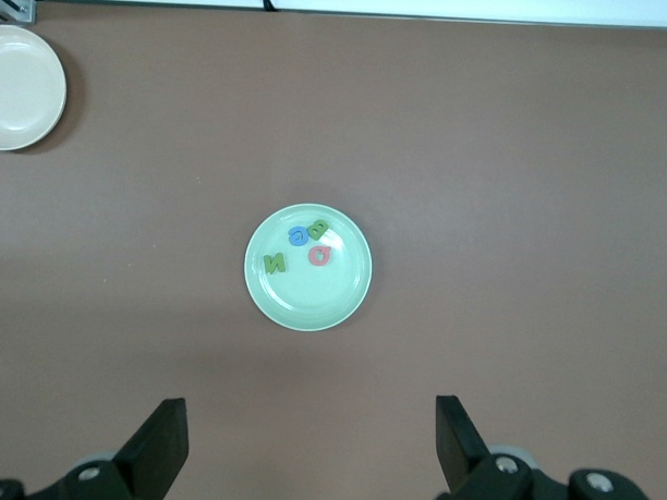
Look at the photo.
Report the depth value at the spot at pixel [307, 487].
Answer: about 67.8 centimeters
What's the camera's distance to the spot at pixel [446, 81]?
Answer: about 67.4 centimeters
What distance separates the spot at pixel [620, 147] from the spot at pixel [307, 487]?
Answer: about 74.3 centimeters
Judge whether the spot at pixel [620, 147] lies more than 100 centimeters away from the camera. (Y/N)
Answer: N
